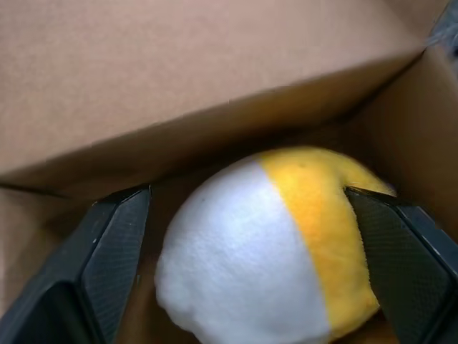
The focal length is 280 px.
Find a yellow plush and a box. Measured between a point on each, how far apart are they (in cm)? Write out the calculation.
Yellow plush: at (261, 265), depth ≈ 8.6 cm
Box: at (123, 94), depth ≈ 7.9 cm
Offset in the image plane ≈ 6.4 cm
Depth offset = 8.6 - 7.9 = 0.7 cm
Distance = √(offset in the image plane² + depth offset²) = √(6.4² + 0.7²) = 6.4 cm
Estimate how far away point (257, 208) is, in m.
0.090
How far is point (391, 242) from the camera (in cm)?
7.7
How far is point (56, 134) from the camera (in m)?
0.075
